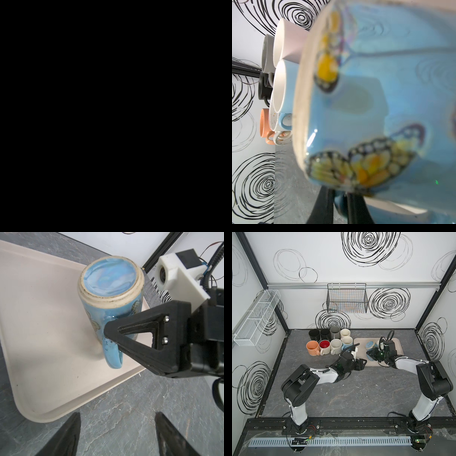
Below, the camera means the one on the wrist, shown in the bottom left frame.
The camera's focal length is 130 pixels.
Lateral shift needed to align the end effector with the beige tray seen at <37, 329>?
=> It comes to 12 centimetres left.
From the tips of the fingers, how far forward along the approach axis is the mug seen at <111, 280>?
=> 10 centimetres or so.
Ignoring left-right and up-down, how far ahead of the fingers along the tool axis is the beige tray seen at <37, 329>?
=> I'd say 12 centimetres.
